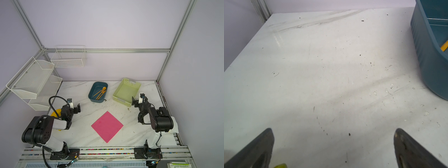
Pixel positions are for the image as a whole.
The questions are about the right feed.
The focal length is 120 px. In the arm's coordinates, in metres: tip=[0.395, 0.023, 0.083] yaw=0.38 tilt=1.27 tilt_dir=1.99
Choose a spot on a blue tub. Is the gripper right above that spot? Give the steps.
Blue tub: pixel (443, 80)
Where the gripper would land: (339, 157)
Gap right in the picture ≈ 0.136 m
Gap up in the picture ≈ 0.063 m
Picture right, in the arm's axes = (cos(yaw), sin(yaw)) = (cos(0.38), sin(0.38)) = (0.929, 0.371)
Picture up, in the arm's axes = (-sin(yaw), cos(yaw)) = (-0.371, 0.929)
Move = gap right · picture right + gap up · picture up = 0.136 · (0.929, 0.371) + 0.063 · (-0.371, 0.929) = (0.103, 0.109) m
Target = tip + move = (0.395, 0.023) + (0.103, 0.109) = (0.498, 0.132) m
Length of the move = √(0.103² + 0.109²) = 0.150 m
Lined up (within 0.02 m)? 0.150 ≥ 0.02, so no
